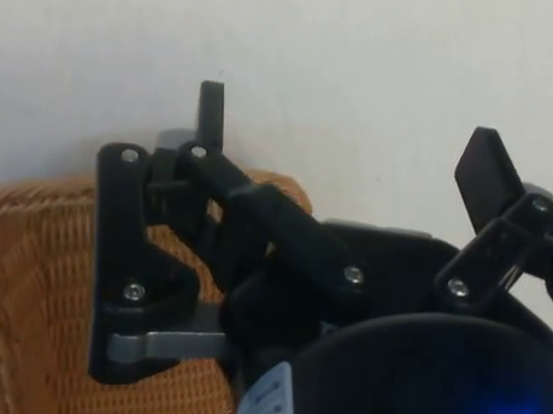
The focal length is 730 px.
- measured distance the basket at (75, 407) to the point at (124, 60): 25.8 centimetres
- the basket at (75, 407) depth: 52.4 centimetres
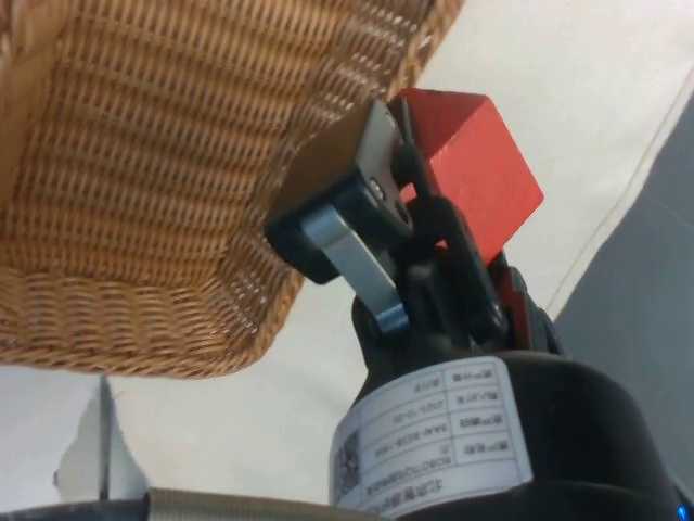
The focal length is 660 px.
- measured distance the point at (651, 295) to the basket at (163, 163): 112.7 centimetres
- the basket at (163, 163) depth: 37.0 centimetres
